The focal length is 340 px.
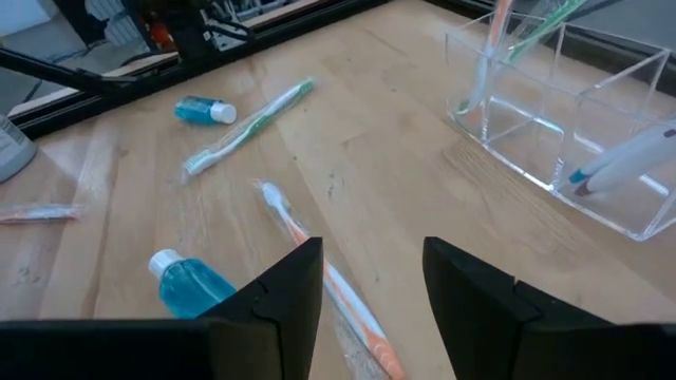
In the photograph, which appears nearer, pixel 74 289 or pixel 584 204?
pixel 584 204

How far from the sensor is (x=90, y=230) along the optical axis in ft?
1.067

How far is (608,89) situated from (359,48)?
29.5 cm

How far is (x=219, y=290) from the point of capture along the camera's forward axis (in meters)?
0.223

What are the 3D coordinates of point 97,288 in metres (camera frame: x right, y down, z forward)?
(-0.193, 0.077, 0.271)

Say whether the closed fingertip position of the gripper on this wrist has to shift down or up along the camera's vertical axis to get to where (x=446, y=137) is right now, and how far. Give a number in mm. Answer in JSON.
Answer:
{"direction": "up", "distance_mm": 68}

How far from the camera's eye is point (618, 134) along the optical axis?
0.262m

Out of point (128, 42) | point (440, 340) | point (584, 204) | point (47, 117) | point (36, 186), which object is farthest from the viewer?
point (128, 42)

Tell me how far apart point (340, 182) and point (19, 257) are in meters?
0.312

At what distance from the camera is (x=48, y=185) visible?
404 millimetres

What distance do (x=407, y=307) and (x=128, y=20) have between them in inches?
102.76

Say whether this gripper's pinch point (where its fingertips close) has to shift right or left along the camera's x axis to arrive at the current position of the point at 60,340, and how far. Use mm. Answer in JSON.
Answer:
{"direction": "left", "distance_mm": 40}

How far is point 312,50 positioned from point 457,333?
1.624 feet

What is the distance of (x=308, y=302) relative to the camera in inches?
3.20

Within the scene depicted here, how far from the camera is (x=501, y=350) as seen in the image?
0.064m

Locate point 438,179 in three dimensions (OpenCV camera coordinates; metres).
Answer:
(0.079, -0.010, 0.272)

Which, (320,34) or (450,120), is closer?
(450,120)

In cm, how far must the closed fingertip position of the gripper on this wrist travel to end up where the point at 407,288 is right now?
11.7

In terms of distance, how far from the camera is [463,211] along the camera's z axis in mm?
245

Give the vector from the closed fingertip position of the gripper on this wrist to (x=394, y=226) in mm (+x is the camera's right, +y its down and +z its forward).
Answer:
(29, 6, 141)

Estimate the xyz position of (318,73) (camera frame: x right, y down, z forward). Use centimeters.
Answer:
(-2.8, -15.7, 44.9)

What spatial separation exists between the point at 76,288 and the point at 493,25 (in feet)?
1.289

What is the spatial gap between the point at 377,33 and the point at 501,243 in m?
0.385

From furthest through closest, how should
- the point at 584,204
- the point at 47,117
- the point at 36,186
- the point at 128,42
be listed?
the point at 128,42 → the point at 47,117 → the point at 36,186 → the point at 584,204

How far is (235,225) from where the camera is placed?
0.287 m

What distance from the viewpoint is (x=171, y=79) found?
20.68 inches
